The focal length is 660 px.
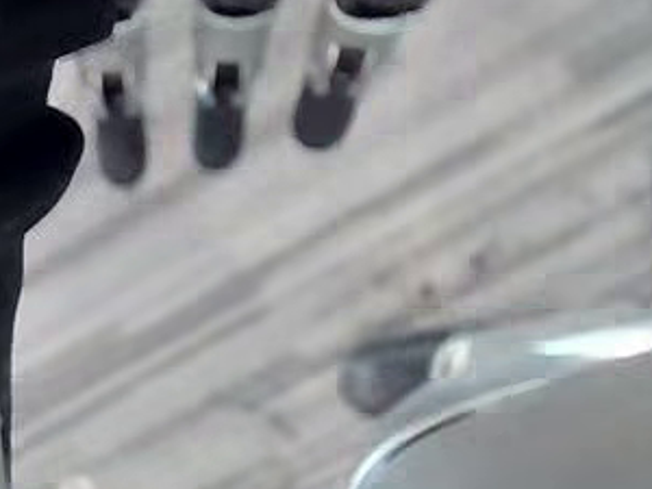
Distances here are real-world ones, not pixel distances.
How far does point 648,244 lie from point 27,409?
0.544 metres

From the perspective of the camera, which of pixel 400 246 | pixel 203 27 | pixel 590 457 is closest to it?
pixel 203 27

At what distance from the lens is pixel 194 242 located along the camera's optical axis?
1.961 ft

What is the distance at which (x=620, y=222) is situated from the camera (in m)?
0.582

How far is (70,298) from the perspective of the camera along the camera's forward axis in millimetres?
594

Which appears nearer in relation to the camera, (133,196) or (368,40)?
(368,40)

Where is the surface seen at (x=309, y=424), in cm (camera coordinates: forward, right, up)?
(56.2, -1.5, -15.0)

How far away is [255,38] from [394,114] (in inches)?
18.12

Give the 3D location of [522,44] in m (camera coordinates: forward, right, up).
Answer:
(0.617, 0.165, 0.175)

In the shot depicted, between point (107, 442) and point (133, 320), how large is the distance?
0.364 feet

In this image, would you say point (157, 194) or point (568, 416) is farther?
point (157, 194)

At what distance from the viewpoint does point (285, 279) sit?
23.11 inches

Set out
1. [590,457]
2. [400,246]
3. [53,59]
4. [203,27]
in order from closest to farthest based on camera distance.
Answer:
[53,59]
[203,27]
[590,457]
[400,246]

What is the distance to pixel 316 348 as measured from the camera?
1.882 feet

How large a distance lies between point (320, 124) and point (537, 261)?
406mm

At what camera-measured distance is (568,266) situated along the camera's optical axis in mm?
578

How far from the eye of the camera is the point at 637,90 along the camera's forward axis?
0.603 meters

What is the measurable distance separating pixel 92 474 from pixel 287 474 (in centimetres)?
17.5

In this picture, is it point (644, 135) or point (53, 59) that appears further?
point (644, 135)

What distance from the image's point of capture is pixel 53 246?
1.985 ft

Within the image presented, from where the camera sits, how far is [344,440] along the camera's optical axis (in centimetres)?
55.9

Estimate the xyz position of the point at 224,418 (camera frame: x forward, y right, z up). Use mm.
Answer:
(566, -87, -150)

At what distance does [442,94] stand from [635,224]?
0.600 feet
